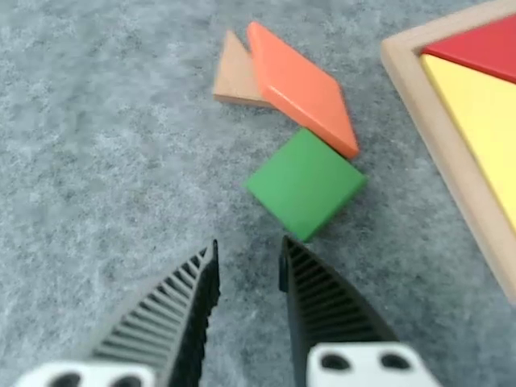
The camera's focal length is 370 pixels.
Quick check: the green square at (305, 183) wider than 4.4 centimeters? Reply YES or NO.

NO

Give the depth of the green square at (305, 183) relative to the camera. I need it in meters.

about 0.139 meters

